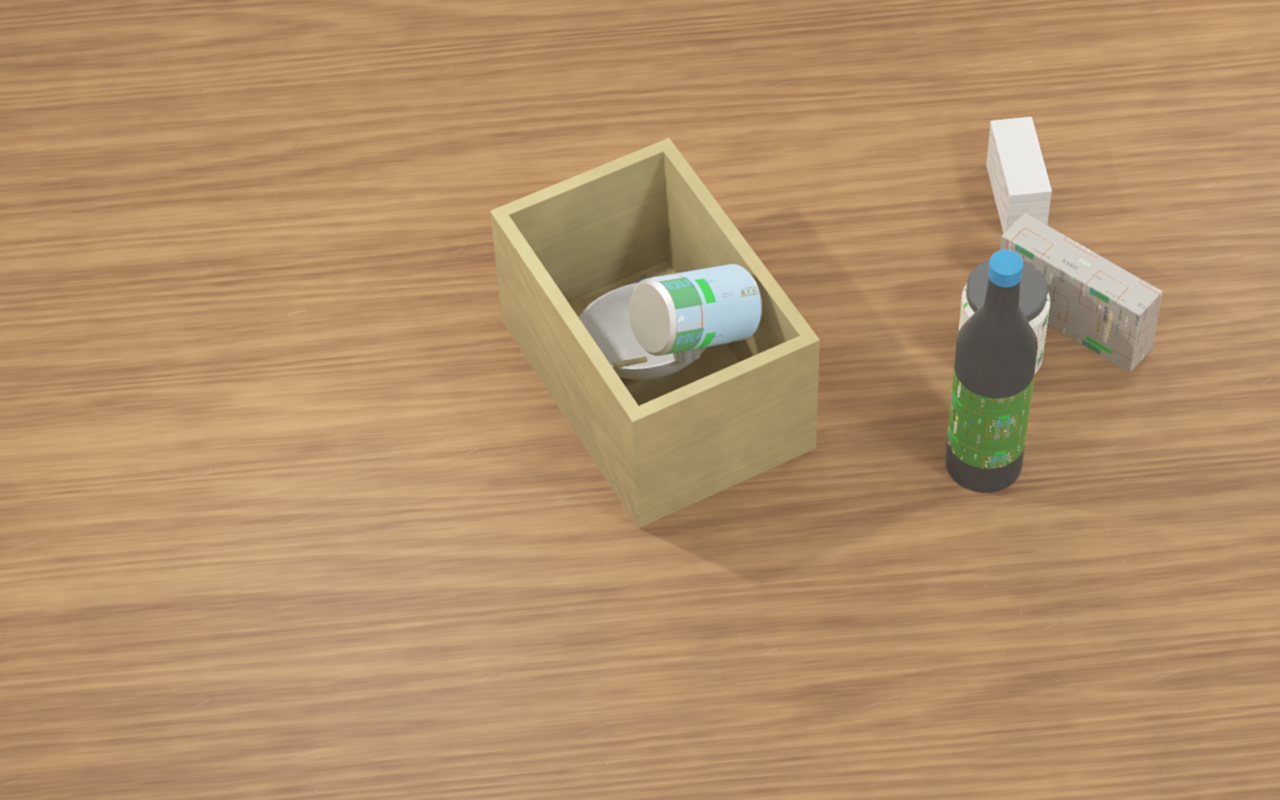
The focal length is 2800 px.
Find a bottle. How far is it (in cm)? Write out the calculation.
Pixel: (992, 385)
Endpoints: (954, 367), (1033, 375)
Size in pixels = √((1033 - 954)² + (375 - 367)²) = 79 px
Actual size ≈ 7.3 cm
Depth = focal length × actual size / size in pixels = 2800 × 7.3 / 79 = 258.7 cm
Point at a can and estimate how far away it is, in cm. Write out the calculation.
Pixel: (695, 309)
Endpoints: (630, 321), (760, 298)
Size in pixels = √((760 - 630)² + (321 - 298)²) = 132 px
Actual size ≈ 12.6 cm
Depth = focal length × actual size / size in pixels = 2800 × 12.6 / 132 = 267.3 cm
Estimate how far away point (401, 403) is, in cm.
283.2
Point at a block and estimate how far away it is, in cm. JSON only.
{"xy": [1017, 171], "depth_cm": 291.1}
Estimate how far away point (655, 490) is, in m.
2.696
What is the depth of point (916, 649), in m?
2.634
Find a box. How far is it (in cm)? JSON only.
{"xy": [1089, 293], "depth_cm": 279.0}
